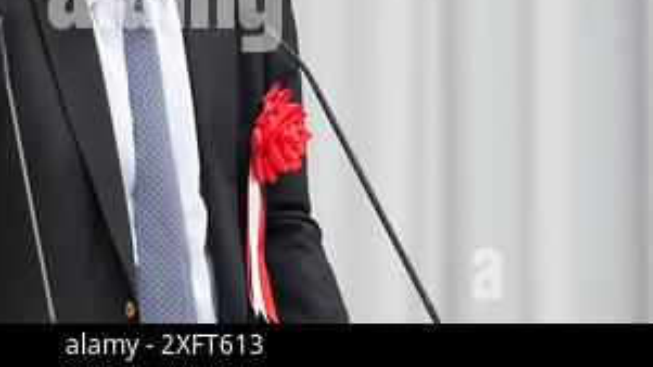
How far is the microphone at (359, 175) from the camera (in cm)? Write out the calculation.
Opposite edges: (273, 30), (440, 321)
Real span across the line of sight ≈ 30.7 cm
Span in pixels = √((440 − 273)² + (321 − 30)²) = 336 px
Focal length ≈ 6630 px
Distance from the camera = focal length × real span ÷ span in pixels = 6630 × 30.7 ÷ 336 = 605.8 cm
